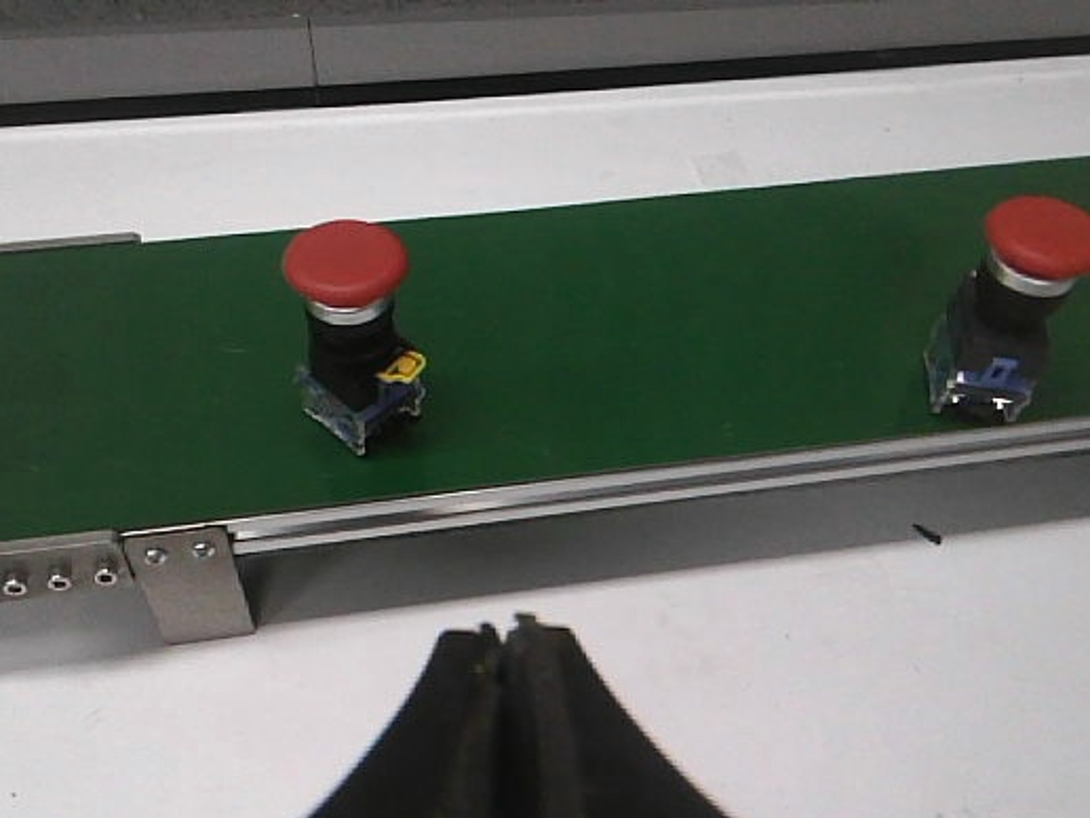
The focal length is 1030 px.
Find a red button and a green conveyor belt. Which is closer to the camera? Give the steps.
Red button: at (344, 264), depth ≈ 32.4 cm
Green conveyor belt: at (110, 388), depth ≈ 38.3 cm
Comparison: 32.4 < 38.3
Closer to the camera: red button
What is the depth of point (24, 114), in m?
0.61
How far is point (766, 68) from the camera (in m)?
0.66
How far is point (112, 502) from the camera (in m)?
0.35
